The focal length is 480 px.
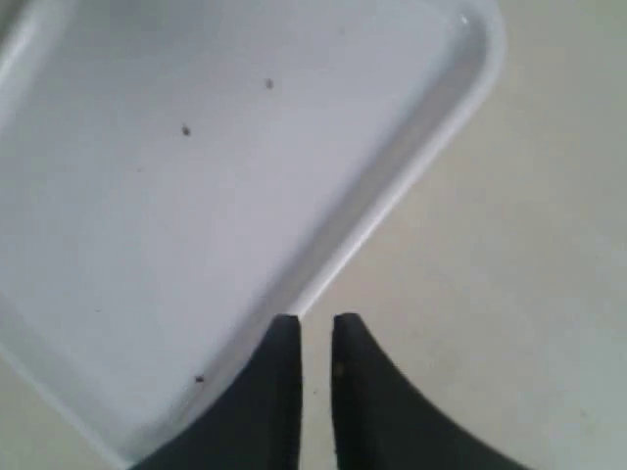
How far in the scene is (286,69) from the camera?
0.20 meters

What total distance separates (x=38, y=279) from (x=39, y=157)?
0.06 meters

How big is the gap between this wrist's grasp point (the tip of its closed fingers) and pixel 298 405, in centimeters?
1.5

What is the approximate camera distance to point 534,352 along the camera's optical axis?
7.68 inches

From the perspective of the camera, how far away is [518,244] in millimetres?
193

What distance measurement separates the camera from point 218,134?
0.700 feet

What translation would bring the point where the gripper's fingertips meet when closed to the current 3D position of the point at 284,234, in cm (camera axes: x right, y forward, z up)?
(-1.4, 9.1, 2.5)

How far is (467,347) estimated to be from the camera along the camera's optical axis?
0.20 metres

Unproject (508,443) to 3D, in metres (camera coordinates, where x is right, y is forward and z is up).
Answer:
(0.081, 0.200, -0.093)

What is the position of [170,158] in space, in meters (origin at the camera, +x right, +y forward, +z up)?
(-0.064, 0.219, 0.026)

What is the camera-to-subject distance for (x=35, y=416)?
0.25 meters

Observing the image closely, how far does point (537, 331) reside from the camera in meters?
0.19

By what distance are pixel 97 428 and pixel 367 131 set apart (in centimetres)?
19.5

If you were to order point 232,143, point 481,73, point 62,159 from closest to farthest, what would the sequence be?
point 481,73
point 232,143
point 62,159

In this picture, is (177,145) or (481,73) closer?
(481,73)

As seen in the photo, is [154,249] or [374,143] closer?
[374,143]

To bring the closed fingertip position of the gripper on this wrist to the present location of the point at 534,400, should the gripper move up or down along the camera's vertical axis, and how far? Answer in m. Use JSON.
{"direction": "down", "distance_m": 0.041}

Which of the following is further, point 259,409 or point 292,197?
point 292,197

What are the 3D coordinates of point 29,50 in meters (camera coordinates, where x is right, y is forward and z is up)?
(-0.135, 0.234, 0.079)

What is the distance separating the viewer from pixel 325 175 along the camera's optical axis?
0.20 metres

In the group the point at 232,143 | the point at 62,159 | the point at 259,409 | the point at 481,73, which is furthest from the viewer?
the point at 62,159

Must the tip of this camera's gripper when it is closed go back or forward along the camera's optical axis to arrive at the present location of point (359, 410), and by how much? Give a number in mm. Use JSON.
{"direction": "back", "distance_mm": 41}

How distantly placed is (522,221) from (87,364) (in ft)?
0.69

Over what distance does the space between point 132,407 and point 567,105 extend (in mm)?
233

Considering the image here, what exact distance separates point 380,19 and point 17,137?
182 millimetres

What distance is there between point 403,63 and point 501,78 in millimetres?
38

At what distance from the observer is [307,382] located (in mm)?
217
